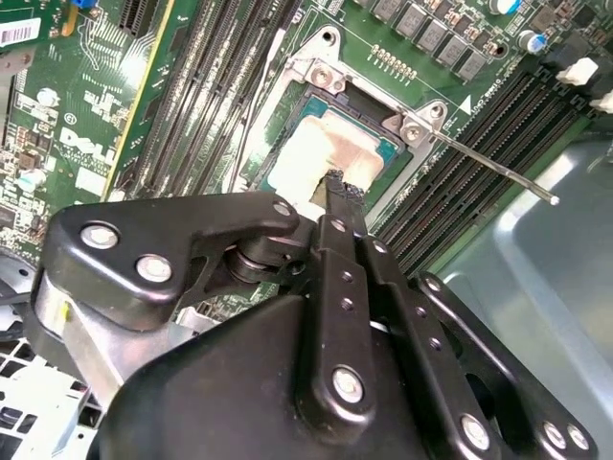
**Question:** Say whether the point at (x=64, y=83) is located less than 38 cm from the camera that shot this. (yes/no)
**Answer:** yes

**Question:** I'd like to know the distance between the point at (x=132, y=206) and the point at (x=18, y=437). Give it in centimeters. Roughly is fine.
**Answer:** ~22 cm

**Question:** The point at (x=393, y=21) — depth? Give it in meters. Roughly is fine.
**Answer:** ~0.15 m

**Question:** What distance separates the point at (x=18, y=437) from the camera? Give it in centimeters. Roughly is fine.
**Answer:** ~21 cm

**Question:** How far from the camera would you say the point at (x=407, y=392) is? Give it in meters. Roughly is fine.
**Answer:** ~0.08 m

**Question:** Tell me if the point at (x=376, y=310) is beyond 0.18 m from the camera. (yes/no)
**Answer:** no

